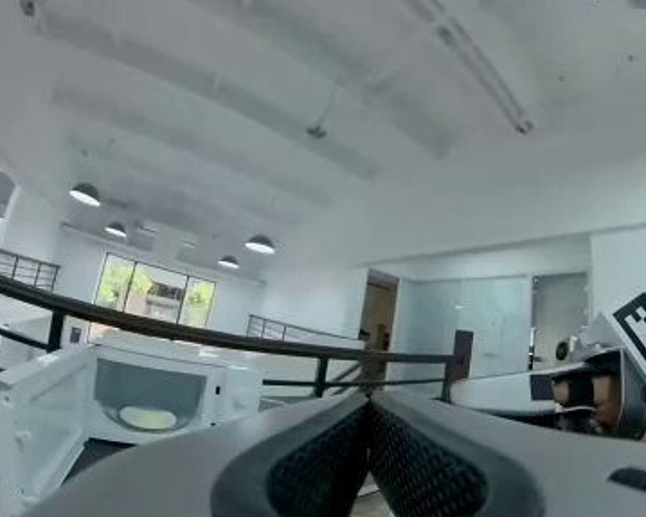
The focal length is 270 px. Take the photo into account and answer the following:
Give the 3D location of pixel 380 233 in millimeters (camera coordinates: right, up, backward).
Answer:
(853, 379, -3980)

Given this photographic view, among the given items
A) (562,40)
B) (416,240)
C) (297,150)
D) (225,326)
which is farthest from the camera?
(225,326)

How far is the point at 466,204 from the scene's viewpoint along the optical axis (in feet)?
9.382

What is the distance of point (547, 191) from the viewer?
206.4 cm

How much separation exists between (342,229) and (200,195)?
11.892ft

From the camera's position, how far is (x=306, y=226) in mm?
6030

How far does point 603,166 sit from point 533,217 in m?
0.846

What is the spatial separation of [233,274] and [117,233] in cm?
294.8

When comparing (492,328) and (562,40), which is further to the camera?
(492,328)

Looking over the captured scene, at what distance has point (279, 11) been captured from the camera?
2.083 metres

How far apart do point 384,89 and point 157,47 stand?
9.483 feet

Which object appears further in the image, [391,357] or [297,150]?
[297,150]

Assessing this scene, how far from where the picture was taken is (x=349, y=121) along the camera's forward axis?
11.298 feet

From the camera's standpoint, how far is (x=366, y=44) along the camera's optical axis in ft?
7.343

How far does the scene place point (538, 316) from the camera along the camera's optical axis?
344.5cm

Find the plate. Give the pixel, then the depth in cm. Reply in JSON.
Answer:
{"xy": [150, 417], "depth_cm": 67.5}

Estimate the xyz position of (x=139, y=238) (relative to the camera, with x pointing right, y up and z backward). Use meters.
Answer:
(-4.563, 0.466, -6.311)

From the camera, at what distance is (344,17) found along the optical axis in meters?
2.012
